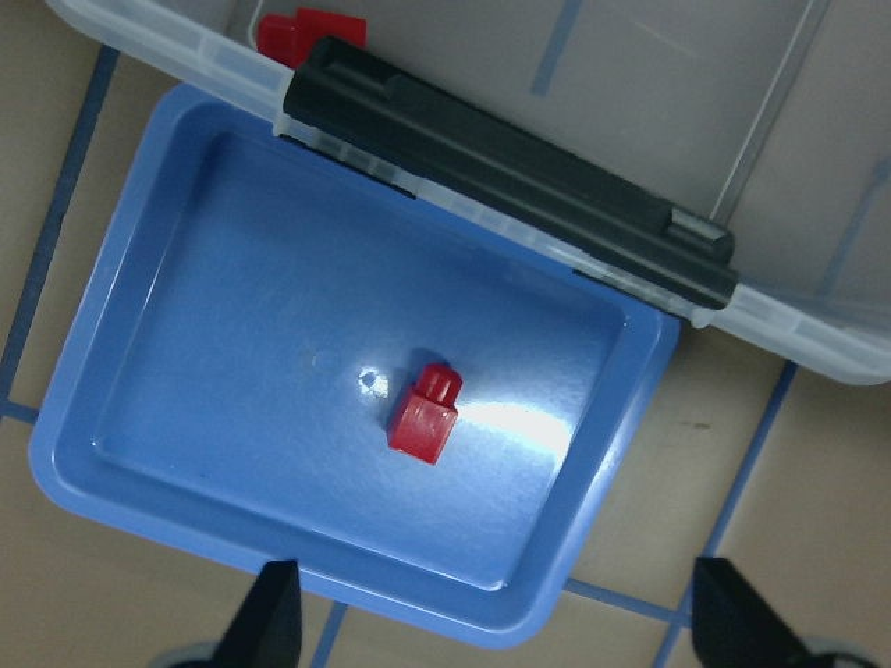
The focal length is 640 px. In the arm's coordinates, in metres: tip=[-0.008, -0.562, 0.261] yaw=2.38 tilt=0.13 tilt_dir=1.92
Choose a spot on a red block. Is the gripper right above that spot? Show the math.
Red block: pixel (426, 414)
Where the gripper would land: (424, 365)
Error right in the picture ≈ 0.000 m
Error up in the picture ≈ -0.026 m
Picture right, in the arm's axes = (cos(yaw), sin(yaw)) = (cos(2.38), sin(2.38)) = (-0.724, 0.690)
Picture up, in the arm's axes = (-sin(yaw), cos(yaw)) = (-0.690, -0.724)
Move = error right × picture right + error up × picture up = 0.000 × (-0.724, 0.690) + (-0.026) × (-0.690, -0.724) = (0.018, 0.019) m
Goal = tip + move = (-0.008, -0.562) + (0.018, 0.019) = (0.010, -0.543) m
Distance to move = √(0.018² + 0.019²) = 0.026 m
Lined up (within 0.02 m)? 0.026 ≥ 0.02, so no
